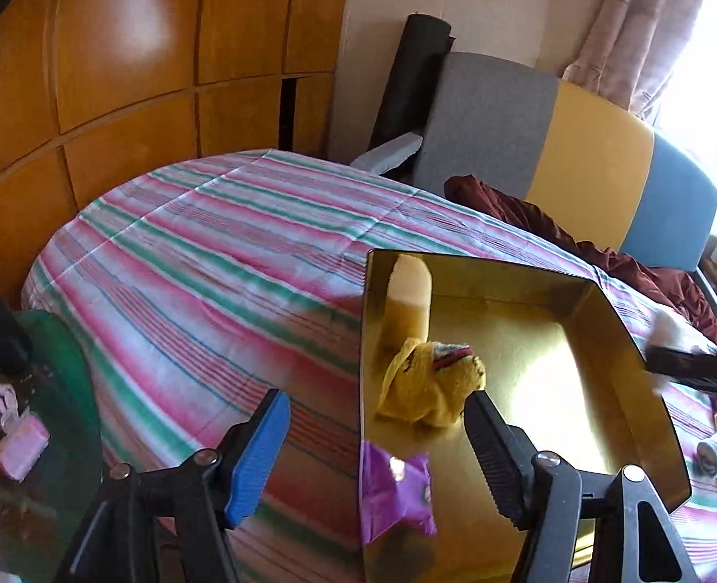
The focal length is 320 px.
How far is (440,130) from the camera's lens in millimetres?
917

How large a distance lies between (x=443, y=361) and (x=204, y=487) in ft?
0.566

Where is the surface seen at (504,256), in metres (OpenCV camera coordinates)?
(0.204, -0.051, 0.409)

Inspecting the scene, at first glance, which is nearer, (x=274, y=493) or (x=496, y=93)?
(x=274, y=493)

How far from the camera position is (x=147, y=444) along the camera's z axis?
0.577ft

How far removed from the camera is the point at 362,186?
53.3 cm

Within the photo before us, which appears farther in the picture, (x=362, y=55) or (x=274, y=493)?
(x=362, y=55)

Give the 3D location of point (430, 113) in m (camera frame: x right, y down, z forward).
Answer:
(0.230, -0.594, 0.909)

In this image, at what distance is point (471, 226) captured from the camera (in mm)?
463

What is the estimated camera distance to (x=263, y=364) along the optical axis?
248 millimetres

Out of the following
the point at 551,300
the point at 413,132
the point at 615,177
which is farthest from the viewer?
the point at 413,132

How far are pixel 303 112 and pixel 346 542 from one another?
1.274 m

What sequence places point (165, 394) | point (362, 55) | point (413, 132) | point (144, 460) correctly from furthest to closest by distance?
point (362, 55), point (413, 132), point (165, 394), point (144, 460)

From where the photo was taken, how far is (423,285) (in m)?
0.243

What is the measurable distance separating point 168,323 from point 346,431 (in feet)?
0.648

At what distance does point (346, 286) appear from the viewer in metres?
0.331

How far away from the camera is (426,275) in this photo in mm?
254

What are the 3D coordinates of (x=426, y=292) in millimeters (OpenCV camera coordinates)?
(52, 0, 241)

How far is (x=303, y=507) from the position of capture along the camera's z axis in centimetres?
16.5

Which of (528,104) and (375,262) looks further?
(528,104)

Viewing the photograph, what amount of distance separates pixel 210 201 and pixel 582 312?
0.557 meters

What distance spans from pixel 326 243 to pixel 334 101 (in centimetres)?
119.3

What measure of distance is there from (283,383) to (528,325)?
10.11 inches
